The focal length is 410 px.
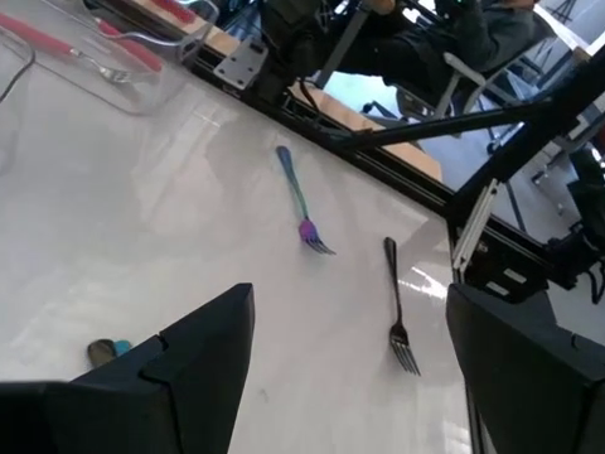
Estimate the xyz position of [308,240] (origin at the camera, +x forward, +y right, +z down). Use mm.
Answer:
(497, 7, 16)

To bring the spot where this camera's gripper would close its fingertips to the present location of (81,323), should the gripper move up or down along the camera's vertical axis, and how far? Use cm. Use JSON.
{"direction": "down", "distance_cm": 5.7}

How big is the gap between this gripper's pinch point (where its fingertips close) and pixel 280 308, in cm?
32.1

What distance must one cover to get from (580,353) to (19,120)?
525 millimetres

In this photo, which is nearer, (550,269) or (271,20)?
(271,20)

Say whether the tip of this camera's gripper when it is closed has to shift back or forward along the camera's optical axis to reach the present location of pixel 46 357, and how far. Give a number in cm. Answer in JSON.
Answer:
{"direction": "forward", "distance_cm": 19.5}

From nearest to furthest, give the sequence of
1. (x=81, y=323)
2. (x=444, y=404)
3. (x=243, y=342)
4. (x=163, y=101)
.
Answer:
(x=243, y=342), (x=81, y=323), (x=444, y=404), (x=163, y=101)

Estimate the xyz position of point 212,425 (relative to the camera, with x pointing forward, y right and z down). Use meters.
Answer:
(0.076, -0.017, 0.037)

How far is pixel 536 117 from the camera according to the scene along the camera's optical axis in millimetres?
553

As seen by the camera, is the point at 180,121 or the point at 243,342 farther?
the point at 180,121

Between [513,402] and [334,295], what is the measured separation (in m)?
0.39

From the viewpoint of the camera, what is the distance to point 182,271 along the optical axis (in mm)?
401

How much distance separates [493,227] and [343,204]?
0.977ft

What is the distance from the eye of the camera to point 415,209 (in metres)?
0.68

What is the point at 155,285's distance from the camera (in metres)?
0.38

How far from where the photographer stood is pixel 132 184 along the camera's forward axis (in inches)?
17.55

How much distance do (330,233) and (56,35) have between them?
44.7 centimetres

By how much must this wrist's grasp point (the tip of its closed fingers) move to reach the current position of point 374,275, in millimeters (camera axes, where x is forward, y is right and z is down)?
(410, 80, 42)

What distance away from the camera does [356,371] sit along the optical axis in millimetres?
411

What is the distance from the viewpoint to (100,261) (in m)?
0.37

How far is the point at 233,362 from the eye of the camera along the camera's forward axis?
0.288ft

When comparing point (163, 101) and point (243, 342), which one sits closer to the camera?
point (243, 342)

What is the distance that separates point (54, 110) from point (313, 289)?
14.06 inches

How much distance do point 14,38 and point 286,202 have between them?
0.39m

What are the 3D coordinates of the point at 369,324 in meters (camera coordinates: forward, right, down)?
(0.460, 0.077, 0.111)

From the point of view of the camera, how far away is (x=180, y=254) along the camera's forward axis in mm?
414

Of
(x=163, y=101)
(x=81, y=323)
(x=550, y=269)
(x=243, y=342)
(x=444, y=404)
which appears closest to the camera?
(x=243, y=342)
